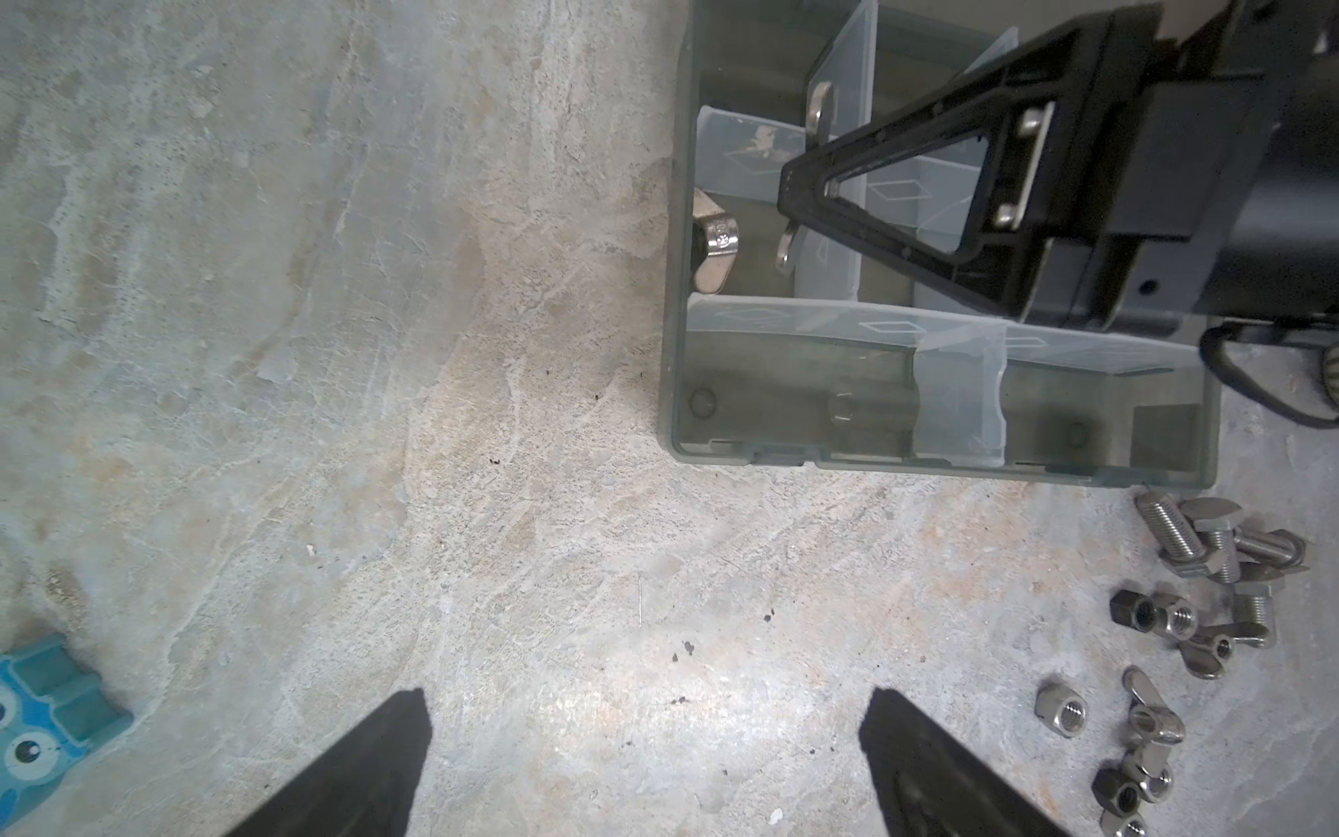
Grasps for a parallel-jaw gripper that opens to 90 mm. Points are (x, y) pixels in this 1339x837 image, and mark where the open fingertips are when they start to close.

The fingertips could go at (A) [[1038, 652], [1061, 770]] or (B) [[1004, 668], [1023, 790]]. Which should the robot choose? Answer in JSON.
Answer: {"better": "A", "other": "misses"}

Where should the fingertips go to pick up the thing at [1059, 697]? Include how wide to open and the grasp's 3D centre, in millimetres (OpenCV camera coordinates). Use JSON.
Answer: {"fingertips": [[1041, 747], [1070, 670]], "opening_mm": 47, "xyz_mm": [250, 152, 286]}

